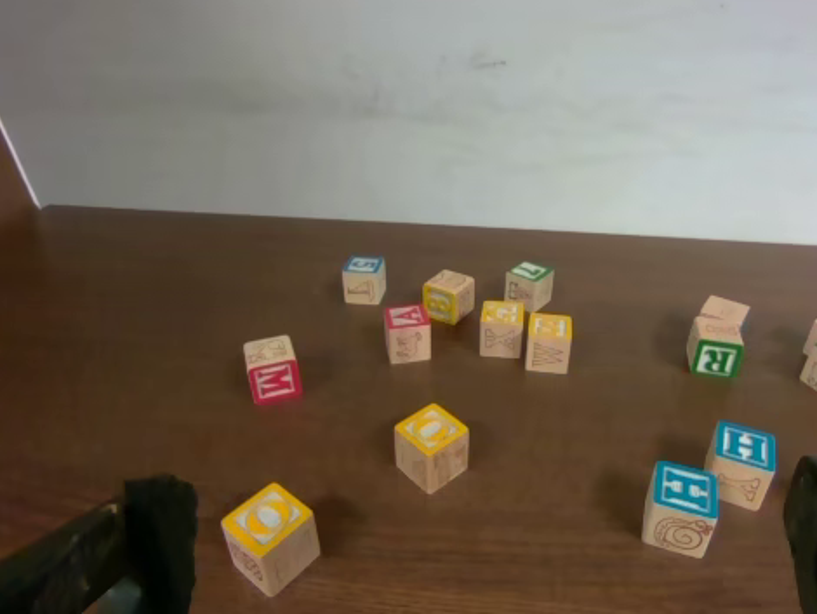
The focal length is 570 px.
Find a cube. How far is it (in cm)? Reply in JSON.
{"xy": [270, 529], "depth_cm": 25.0}
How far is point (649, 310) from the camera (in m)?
0.480
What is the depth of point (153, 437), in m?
0.340
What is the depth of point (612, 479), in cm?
32.0
